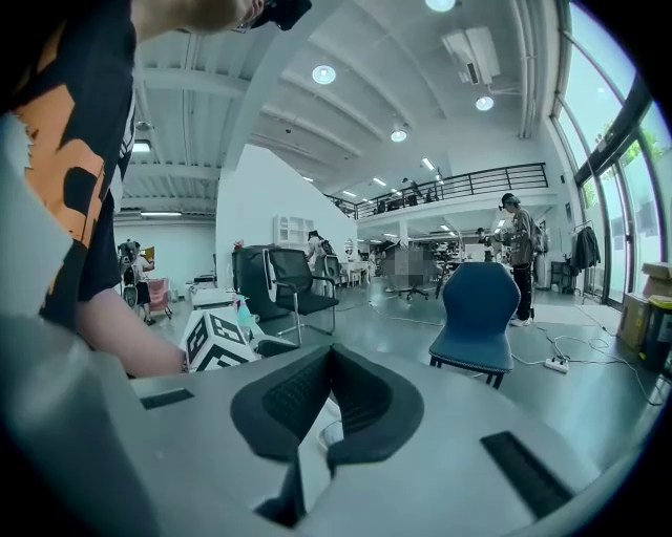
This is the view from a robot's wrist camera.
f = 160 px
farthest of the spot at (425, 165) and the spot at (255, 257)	The spot at (425, 165).
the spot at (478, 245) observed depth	5.4 feet.
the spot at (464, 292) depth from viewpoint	2.6 feet.
